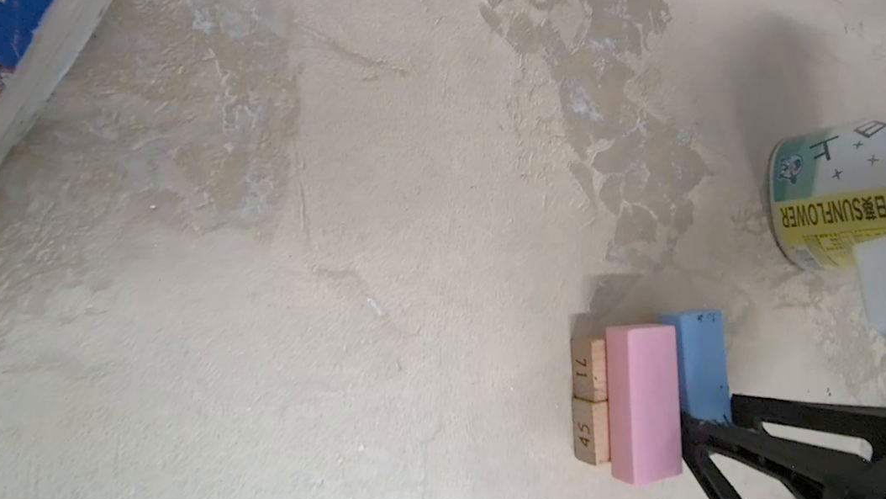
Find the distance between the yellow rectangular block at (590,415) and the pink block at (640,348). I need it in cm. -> around 3.6 centimetres
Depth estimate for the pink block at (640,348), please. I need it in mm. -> around 243 millimetres
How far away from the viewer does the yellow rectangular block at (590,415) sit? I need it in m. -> around 0.248 metres
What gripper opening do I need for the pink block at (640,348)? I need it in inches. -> around 1.2 inches
